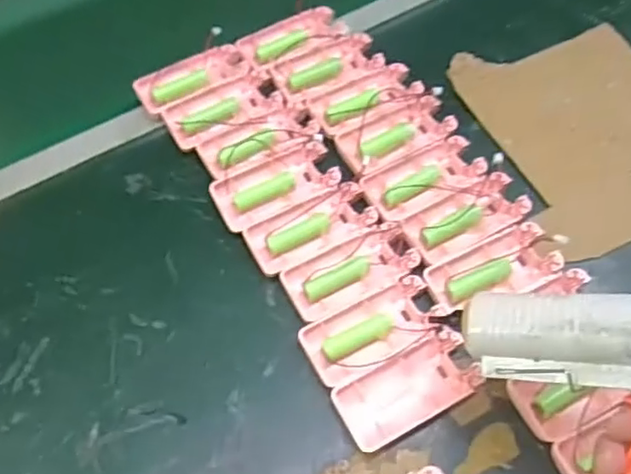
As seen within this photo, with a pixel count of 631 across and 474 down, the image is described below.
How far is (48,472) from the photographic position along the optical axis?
39.1cm

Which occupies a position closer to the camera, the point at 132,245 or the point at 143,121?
the point at 132,245

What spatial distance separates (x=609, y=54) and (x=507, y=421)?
34.4 centimetres

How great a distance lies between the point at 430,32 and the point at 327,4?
9.9cm

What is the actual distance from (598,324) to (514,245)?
0.147m

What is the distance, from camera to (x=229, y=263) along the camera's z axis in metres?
0.462

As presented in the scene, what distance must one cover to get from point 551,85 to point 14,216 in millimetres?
455

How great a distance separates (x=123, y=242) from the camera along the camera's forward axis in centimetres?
47.5

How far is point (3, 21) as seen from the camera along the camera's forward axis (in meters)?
0.612

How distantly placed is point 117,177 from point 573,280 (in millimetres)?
353

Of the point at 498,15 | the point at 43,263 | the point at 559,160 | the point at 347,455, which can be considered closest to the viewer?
the point at 347,455

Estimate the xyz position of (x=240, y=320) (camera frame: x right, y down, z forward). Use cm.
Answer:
(-5.3, 5.8, 44.2)

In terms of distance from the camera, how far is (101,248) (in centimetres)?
47.3

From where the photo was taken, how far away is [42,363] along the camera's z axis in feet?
1.401

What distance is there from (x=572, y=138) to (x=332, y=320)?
10.40 inches

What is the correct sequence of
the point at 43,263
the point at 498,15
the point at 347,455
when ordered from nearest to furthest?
the point at 347,455, the point at 43,263, the point at 498,15

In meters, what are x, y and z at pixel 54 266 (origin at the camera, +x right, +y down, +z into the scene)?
(-0.192, 0.022, 0.462)

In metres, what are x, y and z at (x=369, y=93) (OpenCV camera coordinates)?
(0.046, -0.122, 0.537)

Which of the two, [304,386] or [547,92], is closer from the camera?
[304,386]

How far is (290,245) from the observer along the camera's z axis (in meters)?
0.462

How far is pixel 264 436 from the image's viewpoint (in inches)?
15.88

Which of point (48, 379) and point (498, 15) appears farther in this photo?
point (498, 15)

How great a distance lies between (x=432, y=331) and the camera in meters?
0.423
